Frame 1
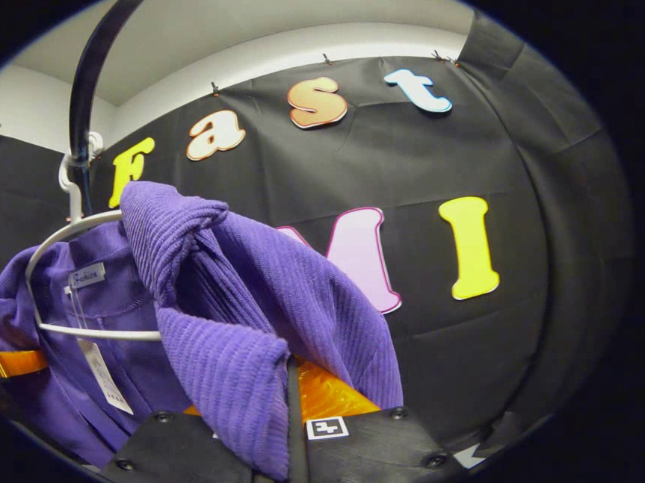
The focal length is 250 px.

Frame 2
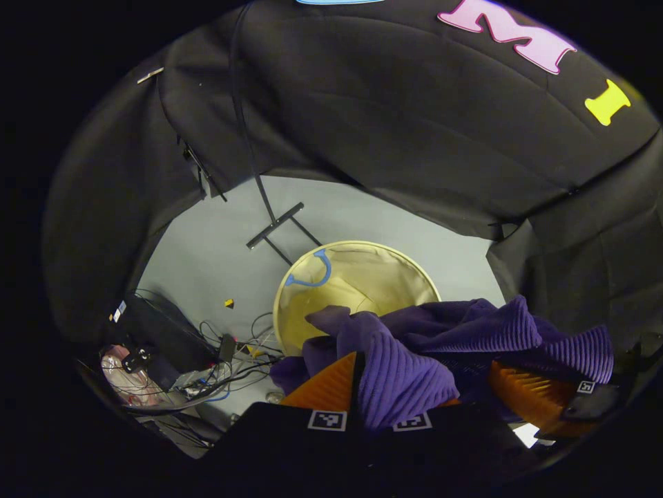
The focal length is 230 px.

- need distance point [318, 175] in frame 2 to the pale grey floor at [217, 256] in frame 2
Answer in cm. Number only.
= 64.5
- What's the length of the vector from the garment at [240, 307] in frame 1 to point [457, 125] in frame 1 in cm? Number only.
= 85.4
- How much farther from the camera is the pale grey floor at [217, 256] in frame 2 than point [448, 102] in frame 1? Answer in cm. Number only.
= 33.4
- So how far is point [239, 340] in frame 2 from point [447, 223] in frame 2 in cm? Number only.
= 116.9
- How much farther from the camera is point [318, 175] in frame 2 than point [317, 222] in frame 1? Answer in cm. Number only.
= 42.2
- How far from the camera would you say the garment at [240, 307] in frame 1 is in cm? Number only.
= 8.4
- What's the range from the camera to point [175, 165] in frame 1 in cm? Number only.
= 68.5
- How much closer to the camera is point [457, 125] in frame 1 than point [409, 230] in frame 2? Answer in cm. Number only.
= 38.7
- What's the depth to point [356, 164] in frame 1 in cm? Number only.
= 61.8
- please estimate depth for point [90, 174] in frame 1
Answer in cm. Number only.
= 76.5
